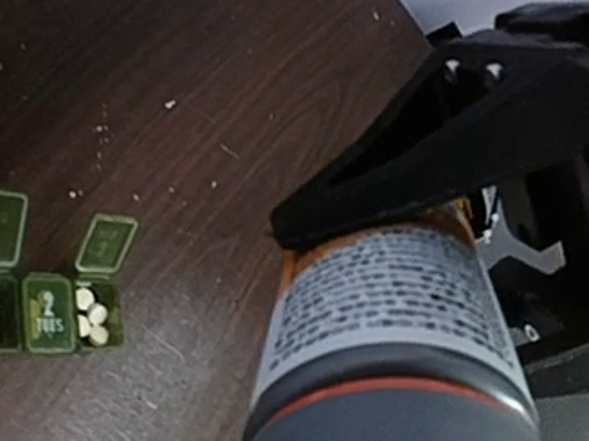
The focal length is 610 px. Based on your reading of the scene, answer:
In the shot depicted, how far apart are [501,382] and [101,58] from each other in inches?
14.37

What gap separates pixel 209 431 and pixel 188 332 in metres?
0.064

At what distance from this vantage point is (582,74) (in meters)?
0.116

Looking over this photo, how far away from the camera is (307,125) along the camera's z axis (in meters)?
0.508

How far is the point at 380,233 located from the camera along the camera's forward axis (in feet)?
0.423

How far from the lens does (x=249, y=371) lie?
1.318ft

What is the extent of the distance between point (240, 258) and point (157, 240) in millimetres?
66

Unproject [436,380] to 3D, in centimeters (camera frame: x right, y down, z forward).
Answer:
(2.0, 2.3, 8.4)

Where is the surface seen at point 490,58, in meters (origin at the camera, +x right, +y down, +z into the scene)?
(0.048, -0.040, 0.140)

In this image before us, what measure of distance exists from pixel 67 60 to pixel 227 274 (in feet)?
0.586

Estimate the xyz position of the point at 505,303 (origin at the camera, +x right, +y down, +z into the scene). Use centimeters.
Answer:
(6.5, 2.7, 18.0)

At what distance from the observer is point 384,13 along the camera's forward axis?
648 millimetres

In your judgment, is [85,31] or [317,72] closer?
[85,31]

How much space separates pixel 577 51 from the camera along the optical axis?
0.116 m

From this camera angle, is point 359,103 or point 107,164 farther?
point 359,103

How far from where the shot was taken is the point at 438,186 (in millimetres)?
126

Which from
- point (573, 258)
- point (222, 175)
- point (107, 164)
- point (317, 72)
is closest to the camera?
point (573, 258)

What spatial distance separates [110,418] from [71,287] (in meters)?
0.080

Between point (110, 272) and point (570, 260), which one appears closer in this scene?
point (570, 260)

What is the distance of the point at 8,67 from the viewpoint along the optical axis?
13.31 inches

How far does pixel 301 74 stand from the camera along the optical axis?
522 mm

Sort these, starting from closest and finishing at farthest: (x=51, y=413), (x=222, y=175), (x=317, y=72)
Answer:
(x=51, y=413)
(x=222, y=175)
(x=317, y=72)
